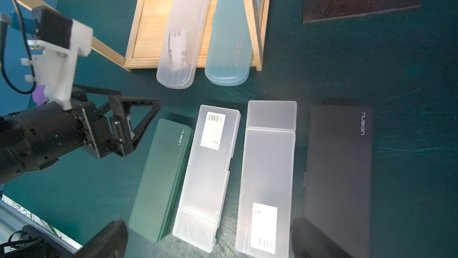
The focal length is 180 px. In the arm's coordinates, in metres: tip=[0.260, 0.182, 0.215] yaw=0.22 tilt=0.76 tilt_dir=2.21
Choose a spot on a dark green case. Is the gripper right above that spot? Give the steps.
Dark green case: at (169, 151)
Where the gripper would land: (249, 198)
Gap right in the picture ~ -0.140 m
Gap up in the picture ~ 0.070 m
Picture right, in the arm's axes = (cos(yaw), sin(yaw)) = (cos(0.22), sin(0.22)) = (0.976, 0.218)
Picture up, in the arm's axes = (-sin(yaw), cos(yaw)) = (-0.218, 0.976)
Move = gap right * picture right + gap up * picture up = -0.140 * (0.976, 0.218) + 0.070 * (-0.218, 0.976) = (-0.152, 0.038) m
Target = tip + move = (0.260, 0.182) + (-0.152, 0.038) = (0.108, 0.220) m
Distance to move = sqrt((-0.152)**2 + 0.038**2) = 0.157 m
Lined up (within 0.02 m)? 0.157 >= 0.02, so no
